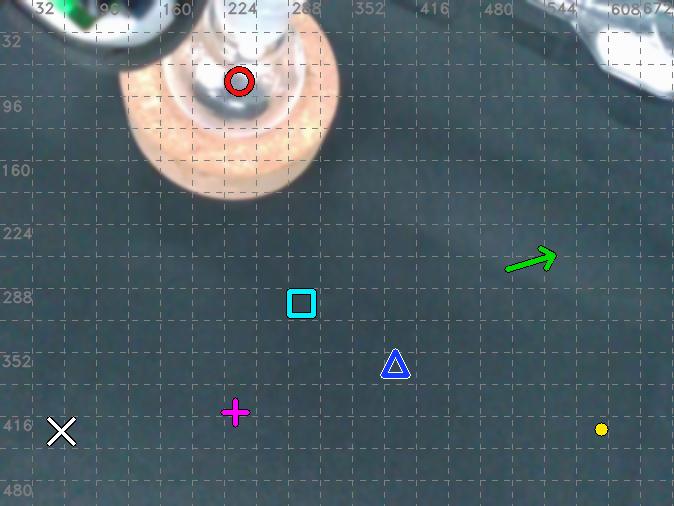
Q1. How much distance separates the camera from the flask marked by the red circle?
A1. 221 millimeters

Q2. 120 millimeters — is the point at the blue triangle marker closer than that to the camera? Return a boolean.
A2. false

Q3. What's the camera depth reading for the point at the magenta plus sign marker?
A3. 237 millimeters

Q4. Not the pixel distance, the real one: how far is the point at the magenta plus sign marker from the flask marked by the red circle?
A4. 119 millimeters

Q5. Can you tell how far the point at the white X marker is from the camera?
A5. 222 millimeters

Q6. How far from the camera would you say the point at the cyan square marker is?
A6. 252 millimeters

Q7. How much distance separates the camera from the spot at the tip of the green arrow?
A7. 283 millimeters

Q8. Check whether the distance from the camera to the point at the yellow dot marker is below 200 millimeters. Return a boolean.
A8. false

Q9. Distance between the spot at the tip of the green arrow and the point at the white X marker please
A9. 207 millimeters

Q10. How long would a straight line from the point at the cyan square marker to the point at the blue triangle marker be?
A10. 44 millimeters

